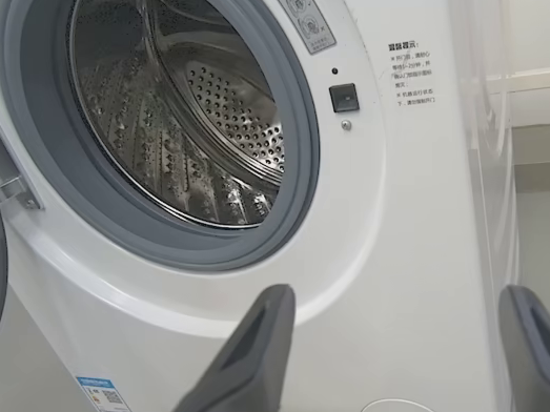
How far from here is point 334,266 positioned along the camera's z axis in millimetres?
478

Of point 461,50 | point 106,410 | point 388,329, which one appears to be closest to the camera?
point 461,50

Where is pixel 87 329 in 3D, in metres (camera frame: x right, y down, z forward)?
(-0.220, 0.149, 0.666)

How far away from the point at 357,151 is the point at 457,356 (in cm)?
21.3

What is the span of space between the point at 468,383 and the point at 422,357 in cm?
5.1

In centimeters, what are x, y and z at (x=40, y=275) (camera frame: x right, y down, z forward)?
(-26.4, 8.1, 64.7)

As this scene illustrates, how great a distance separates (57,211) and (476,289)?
445mm

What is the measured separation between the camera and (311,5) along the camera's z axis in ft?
1.212

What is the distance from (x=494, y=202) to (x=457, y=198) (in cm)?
11.9

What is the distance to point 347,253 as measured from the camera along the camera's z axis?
463 millimetres

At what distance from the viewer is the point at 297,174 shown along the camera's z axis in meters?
0.444

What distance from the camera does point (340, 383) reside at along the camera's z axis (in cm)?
53.5

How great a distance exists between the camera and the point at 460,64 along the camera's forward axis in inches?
13.21

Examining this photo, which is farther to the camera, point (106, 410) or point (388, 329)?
point (106, 410)

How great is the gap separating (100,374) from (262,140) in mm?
389

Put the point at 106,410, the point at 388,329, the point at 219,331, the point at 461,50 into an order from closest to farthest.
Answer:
the point at 461,50 → the point at 388,329 → the point at 219,331 → the point at 106,410

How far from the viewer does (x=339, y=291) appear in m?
0.473

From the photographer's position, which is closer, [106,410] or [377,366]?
[377,366]

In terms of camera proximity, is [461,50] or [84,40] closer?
[461,50]

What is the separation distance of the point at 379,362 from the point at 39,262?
0.395 metres

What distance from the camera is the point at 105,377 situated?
2.340 ft

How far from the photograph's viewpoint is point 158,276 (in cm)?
59.1

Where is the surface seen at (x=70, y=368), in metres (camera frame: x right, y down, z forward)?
(-0.264, 0.215, 0.730)
